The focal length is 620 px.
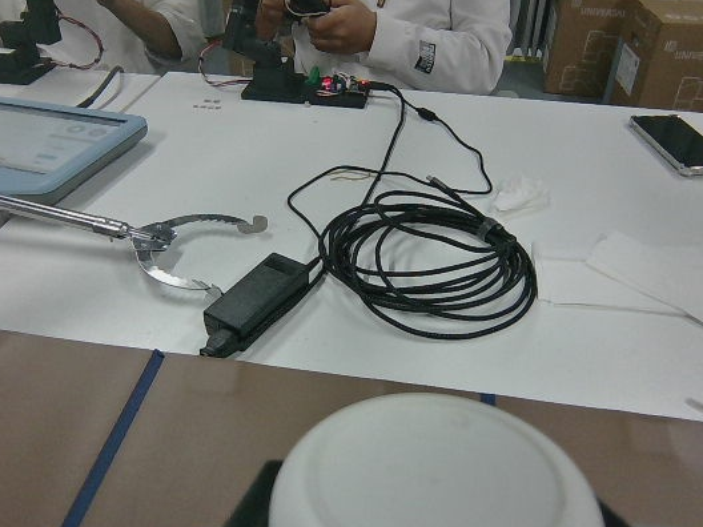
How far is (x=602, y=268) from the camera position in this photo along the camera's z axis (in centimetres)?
65.4

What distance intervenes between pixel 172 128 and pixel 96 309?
1.256ft

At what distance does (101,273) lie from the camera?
649 mm

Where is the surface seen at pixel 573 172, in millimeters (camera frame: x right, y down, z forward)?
(293, -121, 812)

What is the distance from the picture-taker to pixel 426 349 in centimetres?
56.8

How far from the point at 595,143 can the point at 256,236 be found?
0.508 meters

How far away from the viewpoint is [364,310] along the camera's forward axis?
60.7 cm

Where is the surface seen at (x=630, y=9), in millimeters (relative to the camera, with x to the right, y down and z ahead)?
(1089, -991, 2389)

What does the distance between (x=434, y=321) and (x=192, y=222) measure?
0.304 metres

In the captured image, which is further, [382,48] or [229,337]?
[382,48]

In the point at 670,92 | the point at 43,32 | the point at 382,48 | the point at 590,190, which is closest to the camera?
the point at 590,190

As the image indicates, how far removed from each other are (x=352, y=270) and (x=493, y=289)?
0.144 m

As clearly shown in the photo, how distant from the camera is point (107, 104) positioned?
968 millimetres

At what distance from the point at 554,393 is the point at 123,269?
17.53 inches

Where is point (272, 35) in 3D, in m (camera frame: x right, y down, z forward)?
(-0.136, -0.392, 1.065)

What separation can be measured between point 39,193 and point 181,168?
0.578 feet

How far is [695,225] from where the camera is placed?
0.716 meters

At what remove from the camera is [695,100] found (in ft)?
7.473

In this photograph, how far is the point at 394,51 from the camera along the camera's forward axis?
3.761ft

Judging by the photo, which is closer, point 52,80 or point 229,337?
point 229,337

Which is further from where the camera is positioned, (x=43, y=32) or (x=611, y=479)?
(x=43, y=32)

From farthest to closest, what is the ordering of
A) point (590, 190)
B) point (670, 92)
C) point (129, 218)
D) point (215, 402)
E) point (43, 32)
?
point (670, 92) > point (43, 32) > point (590, 190) > point (129, 218) > point (215, 402)

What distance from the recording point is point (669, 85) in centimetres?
225.4
